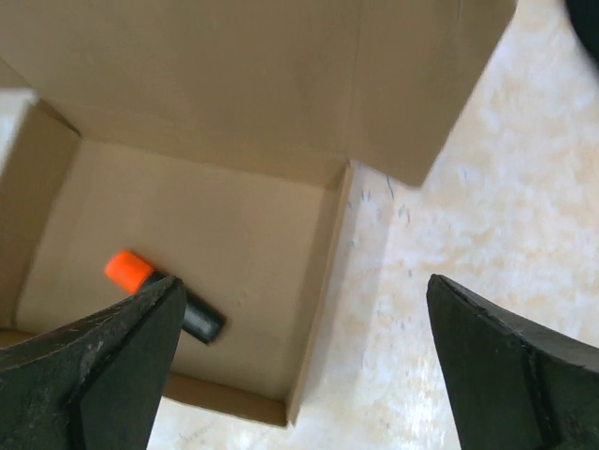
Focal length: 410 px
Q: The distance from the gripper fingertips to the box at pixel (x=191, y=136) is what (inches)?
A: 8.4 in, roughly.
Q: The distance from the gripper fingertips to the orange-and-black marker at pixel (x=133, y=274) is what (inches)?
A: 8.9 in, roughly.
